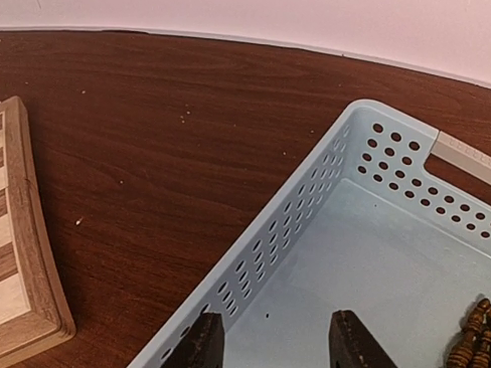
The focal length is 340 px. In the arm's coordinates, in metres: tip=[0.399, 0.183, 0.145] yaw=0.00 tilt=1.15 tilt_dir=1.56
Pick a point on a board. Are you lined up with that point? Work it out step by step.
Board: at (6, 305)
Where the gripper would land if lowered vertically: (274, 367)
Error right in the image ≈ -0.195 m
Error up in the image ≈ 0.014 m
Image right, in the arm's axes = (cos(yaw), sin(yaw)) = (cos(0.00), sin(0.00)) = (1.000, 0.000)
Image up, in the arm's axes = (-sin(yaw), cos(yaw)) = (0.000, 1.000)
Move = error right * image right + error up * image up = -0.195 * (1.000, 0.000) + 0.014 * (0.000, 1.000) = (-0.195, 0.014) m
Goal = tip + move = (0.399, 0.183) + (-0.195, 0.014) = (0.204, 0.197) m
Length of the move = sqrt((-0.195)^2 + 0.014^2) = 0.196 m
Lined up (within 0.02 m)? 0.196 >= 0.02, so no
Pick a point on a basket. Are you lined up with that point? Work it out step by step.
Basket: at (363, 233)
Where the gripper would land if lowered vertically: (274, 367)
Error right in the image ≈ 0.071 m
Error up in the image ≈ 0.099 m
Image right, in the arm's axes = (cos(yaw), sin(yaw)) = (cos(0.00), sin(0.00)) = (1.000, 0.000)
Image up, in the arm's axes = (-sin(yaw), cos(yaw)) = (0.000, 1.000)
Move = error right * image right + error up * image up = 0.071 * (1.000, 0.000) + 0.099 * (0.000, 1.000) = (0.071, 0.099) m
Goal = tip + move = (0.399, 0.183) + (0.071, 0.099) = (0.470, 0.282) m
Length of the move = sqrt(0.071^2 + 0.099^2) = 0.122 m
Lined up (within 0.02 m)? 0.122 >= 0.02, so no
